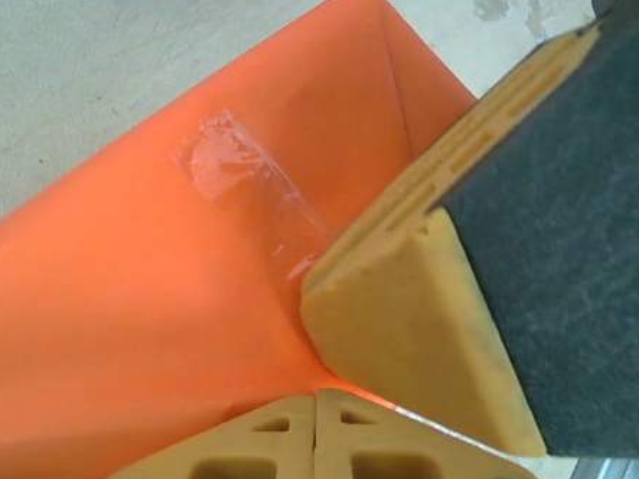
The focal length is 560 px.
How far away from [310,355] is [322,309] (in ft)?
0.039

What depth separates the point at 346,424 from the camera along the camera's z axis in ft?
0.266

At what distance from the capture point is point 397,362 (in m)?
0.084

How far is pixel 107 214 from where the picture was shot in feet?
0.277

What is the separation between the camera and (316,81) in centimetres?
10.8

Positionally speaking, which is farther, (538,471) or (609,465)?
(609,465)

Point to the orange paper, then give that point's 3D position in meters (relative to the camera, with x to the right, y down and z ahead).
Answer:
(98, 302), at (-0.032, 0.009, 0.081)

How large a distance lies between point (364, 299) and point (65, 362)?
43 millimetres

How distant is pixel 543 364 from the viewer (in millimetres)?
70

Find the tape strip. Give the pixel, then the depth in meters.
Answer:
(243, 168), 0.096 meters

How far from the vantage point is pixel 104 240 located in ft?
0.273

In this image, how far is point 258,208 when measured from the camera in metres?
0.095

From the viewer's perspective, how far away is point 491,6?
0.394 metres

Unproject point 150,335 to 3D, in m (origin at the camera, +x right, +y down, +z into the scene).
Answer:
(-0.025, 0.014, 0.083)

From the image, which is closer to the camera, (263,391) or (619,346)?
(619,346)

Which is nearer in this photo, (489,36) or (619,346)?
(619,346)

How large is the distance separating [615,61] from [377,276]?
0.039m

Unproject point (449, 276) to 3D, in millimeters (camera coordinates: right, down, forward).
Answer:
(16, 4, 69)
